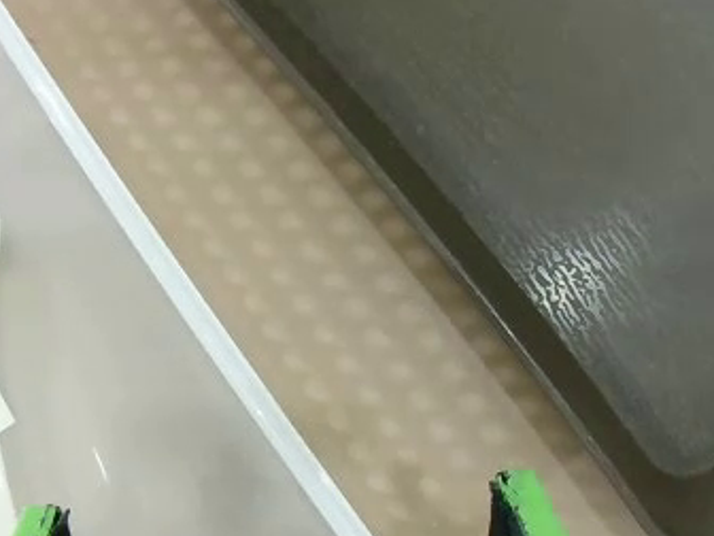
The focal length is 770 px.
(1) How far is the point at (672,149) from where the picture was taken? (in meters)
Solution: 0.254
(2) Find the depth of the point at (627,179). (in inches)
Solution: 9.9
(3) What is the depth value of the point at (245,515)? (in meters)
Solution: 0.241
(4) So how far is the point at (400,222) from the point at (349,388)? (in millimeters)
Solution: 57
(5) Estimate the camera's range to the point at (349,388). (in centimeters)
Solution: 24.7
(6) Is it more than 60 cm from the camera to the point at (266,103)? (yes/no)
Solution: No.
